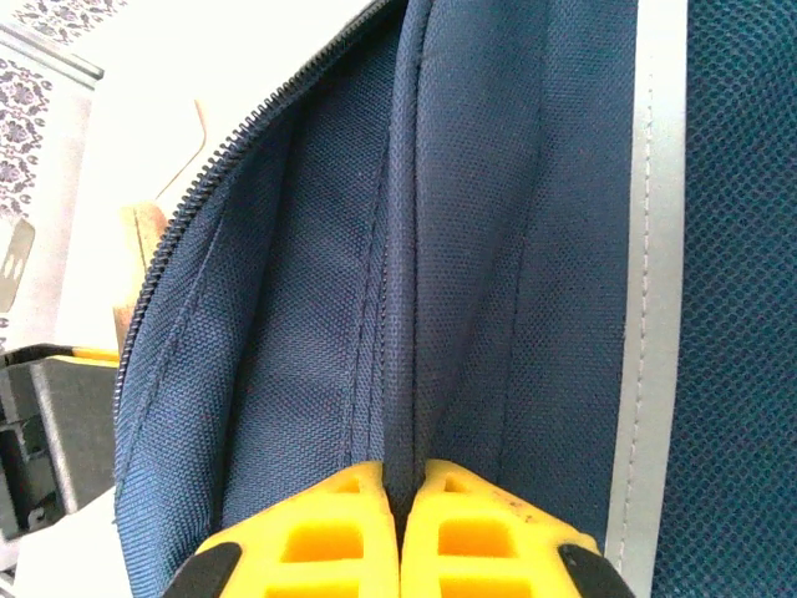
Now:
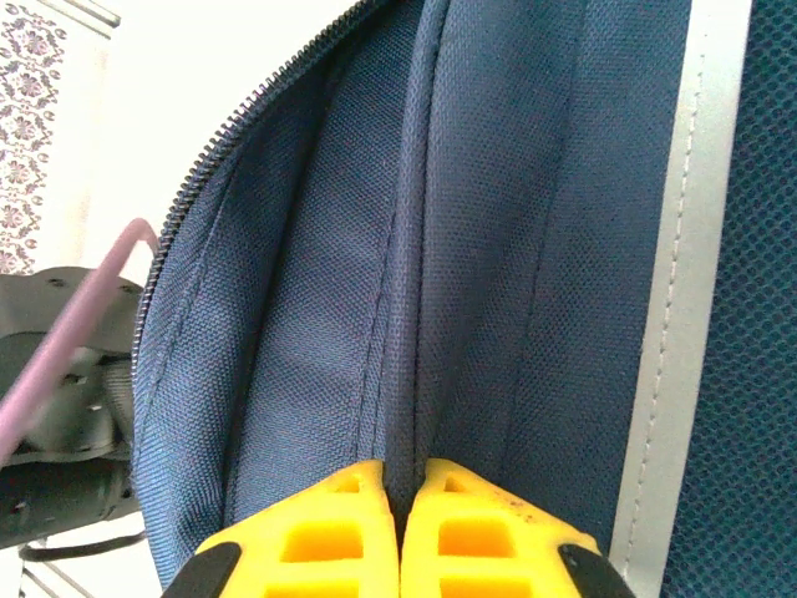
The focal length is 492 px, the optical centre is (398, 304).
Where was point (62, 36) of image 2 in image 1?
[48, 87]
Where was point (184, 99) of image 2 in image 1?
[164, 144]
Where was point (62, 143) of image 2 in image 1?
[45, 186]
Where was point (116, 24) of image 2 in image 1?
[100, 76]
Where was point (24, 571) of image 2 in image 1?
out of view
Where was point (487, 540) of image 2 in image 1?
on the gripper
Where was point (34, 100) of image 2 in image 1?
[19, 145]
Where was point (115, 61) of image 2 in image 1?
[98, 110]
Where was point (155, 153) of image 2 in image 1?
[135, 194]
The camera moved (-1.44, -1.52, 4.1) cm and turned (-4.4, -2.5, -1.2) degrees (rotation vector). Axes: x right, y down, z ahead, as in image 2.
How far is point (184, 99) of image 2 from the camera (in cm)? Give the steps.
Match in image 1: (164, 144)
Lens distortion: small
With the camera's turn undone = (164, 144) rotated by (4.4, 2.5, 1.2) degrees = (187, 100)
Disparity in x = 187 - 184 = 3 px, too small to triangulate
Estimated depth ≈ 54.7 cm
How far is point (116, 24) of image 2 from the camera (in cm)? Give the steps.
Match in image 1: (100, 76)
Lens distortion: small
With the camera's turn undone = (100, 76) rotated by (4.4, 2.5, 1.2) degrees = (123, 29)
Disparity in x = 123 - 116 = 7 px, too small to triangulate
Estimated depth ≈ 68.5 cm
